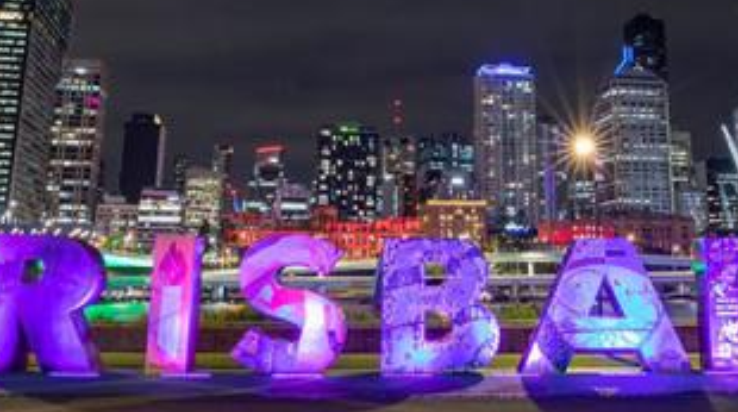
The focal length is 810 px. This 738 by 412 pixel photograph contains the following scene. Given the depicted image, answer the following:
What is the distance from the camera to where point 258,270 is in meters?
20.8

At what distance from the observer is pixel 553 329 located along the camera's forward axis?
2053cm

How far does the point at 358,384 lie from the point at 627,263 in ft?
24.4

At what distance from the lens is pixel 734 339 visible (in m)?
20.8

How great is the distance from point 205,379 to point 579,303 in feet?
30.7

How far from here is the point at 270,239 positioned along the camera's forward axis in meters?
20.9

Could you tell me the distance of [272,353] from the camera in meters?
21.2

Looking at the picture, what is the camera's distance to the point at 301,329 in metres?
21.1

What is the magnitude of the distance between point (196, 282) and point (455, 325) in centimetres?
694

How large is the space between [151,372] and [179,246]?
3.18m

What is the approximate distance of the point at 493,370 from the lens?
76.8 feet

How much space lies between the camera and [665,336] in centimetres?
2000

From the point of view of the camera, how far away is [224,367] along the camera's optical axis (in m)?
24.5

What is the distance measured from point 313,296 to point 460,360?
404 centimetres

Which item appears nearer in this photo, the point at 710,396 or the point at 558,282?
the point at 710,396

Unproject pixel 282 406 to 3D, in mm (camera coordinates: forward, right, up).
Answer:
(16625, -1549, -3794)

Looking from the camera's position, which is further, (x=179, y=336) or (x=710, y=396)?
(x=179, y=336)

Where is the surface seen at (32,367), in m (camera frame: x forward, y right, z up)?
(23.36, -8.70, -4.13)

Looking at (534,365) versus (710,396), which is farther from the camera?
(534,365)

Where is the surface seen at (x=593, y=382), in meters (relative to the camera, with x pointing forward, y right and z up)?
(19.64, 5.52, -4.20)

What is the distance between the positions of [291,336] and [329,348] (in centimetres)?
122
